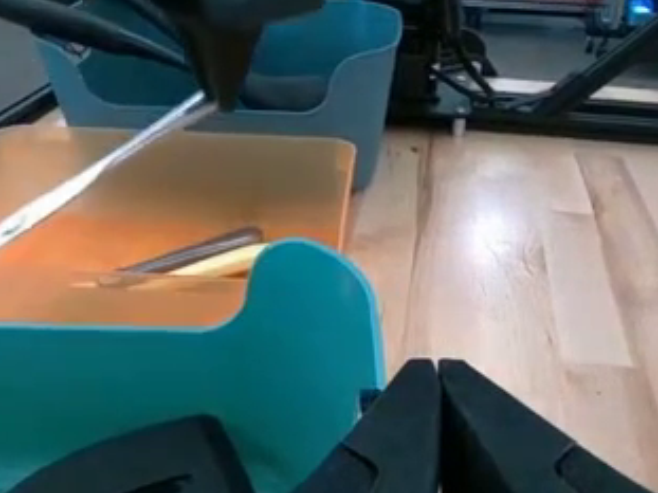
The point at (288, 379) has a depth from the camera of 275 millimeters.
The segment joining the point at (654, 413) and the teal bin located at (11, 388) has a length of 308 millimeters.
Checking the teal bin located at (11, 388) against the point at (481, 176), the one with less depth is the teal bin located at (11, 388).
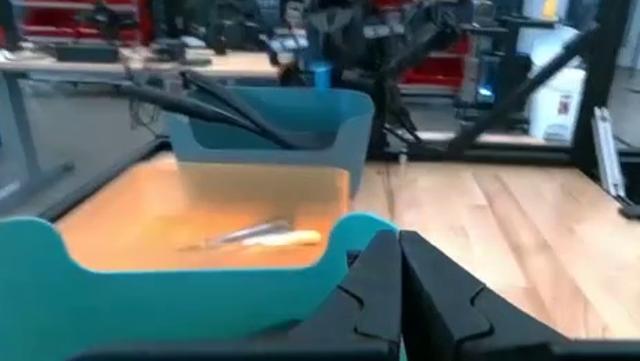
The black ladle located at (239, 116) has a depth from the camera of 633 millimeters.
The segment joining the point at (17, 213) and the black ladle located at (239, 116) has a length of 2232 millimeters.
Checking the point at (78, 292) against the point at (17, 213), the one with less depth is the point at (78, 292).
